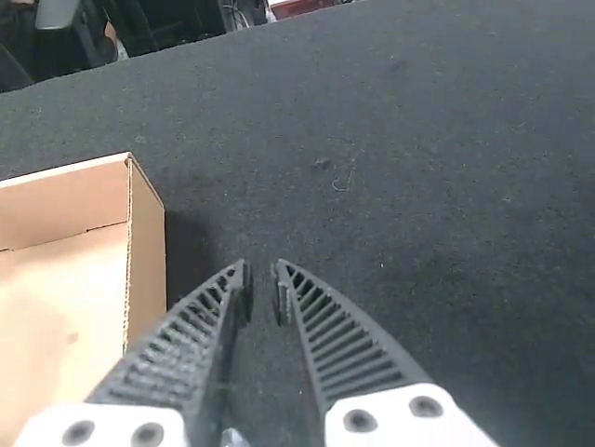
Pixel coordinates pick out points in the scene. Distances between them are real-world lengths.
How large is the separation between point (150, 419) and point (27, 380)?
0.641 ft

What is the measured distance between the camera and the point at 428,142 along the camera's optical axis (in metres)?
0.275

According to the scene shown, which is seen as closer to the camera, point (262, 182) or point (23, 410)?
point (23, 410)

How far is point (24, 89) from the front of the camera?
15.04 inches

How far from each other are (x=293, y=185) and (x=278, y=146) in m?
0.037

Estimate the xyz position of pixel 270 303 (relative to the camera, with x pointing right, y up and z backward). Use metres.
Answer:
(-0.011, -0.045, -0.226)

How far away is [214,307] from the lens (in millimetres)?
108

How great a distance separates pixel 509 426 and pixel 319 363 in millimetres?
138

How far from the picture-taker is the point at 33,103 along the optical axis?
367 millimetres

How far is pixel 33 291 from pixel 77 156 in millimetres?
109

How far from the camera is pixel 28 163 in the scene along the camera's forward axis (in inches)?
12.70

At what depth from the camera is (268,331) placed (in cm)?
21.8

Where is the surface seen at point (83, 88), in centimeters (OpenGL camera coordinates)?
(-18.1, 11.5, -37.0)

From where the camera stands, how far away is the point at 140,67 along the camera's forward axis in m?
0.375

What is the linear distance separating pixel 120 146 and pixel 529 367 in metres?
0.293

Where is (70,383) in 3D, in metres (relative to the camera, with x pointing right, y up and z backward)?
(-0.114, -0.085, -0.220)

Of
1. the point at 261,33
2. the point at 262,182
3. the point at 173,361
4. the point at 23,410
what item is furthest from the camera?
the point at 261,33

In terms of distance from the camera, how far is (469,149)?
26.7 centimetres

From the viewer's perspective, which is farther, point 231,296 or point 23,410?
point 23,410

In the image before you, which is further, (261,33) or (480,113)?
(261,33)

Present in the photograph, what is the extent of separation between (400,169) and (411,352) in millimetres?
115

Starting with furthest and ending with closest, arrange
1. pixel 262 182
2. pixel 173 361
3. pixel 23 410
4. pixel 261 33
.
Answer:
pixel 261 33 > pixel 262 182 > pixel 23 410 > pixel 173 361

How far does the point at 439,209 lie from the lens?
0.245 metres
